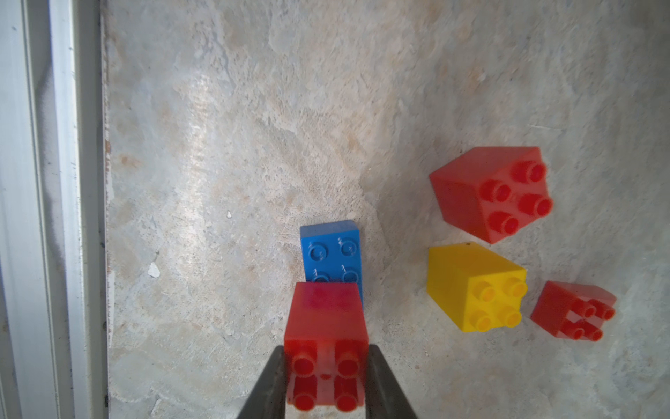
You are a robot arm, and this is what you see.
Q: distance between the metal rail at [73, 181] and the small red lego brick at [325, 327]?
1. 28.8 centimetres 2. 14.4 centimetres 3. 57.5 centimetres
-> 2. 14.4 centimetres
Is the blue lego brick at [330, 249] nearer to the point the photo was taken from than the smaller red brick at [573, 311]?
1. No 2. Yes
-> 2. Yes
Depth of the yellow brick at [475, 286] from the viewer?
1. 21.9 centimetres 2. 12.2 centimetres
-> 2. 12.2 centimetres
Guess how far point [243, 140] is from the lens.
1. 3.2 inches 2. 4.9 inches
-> 2. 4.9 inches
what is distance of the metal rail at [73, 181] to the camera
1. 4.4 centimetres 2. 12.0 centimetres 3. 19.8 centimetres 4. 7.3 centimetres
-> 2. 12.0 centimetres
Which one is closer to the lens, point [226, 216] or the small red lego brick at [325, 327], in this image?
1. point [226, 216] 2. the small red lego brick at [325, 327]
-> 2. the small red lego brick at [325, 327]
